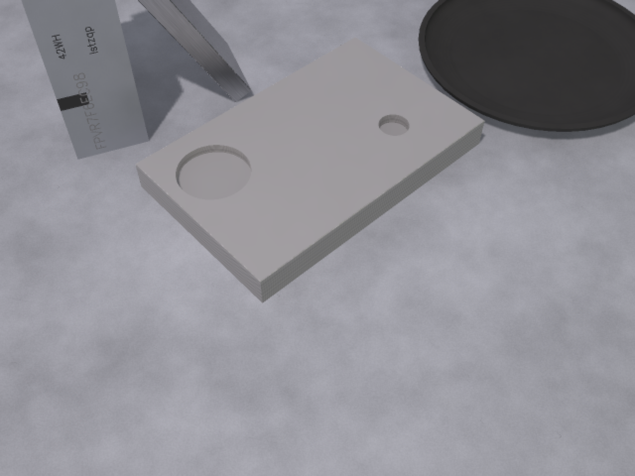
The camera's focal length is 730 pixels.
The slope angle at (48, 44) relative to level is 90 degrees.
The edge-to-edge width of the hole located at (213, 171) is 4.8 centimetres.
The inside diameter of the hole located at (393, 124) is 2.1 centimetres.
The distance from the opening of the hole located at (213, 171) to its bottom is 0.7 centimetres.
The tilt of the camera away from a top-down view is 38 degrees.
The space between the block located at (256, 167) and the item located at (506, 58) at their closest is 1.1 centimetres.
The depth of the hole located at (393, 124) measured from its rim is 0.7 centimetres.
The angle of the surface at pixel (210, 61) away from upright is 0 degrees.
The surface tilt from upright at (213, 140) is 88 degrees.
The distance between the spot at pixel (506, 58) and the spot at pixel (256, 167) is 23.1 centimetres.
